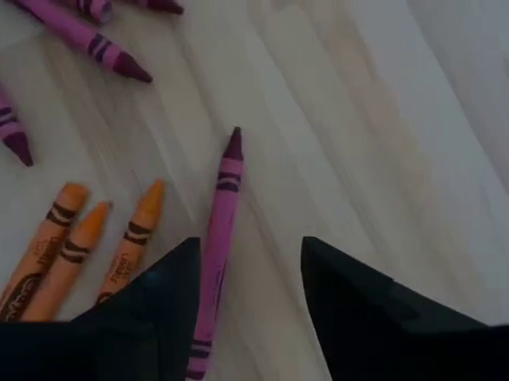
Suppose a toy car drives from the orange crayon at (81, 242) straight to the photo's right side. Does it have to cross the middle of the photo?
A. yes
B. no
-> A
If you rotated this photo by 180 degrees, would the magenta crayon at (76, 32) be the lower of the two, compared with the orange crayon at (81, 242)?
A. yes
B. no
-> A
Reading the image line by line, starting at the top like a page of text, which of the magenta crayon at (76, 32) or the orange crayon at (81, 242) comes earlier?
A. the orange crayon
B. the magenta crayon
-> B
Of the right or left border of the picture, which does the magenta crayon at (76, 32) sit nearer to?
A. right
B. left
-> B
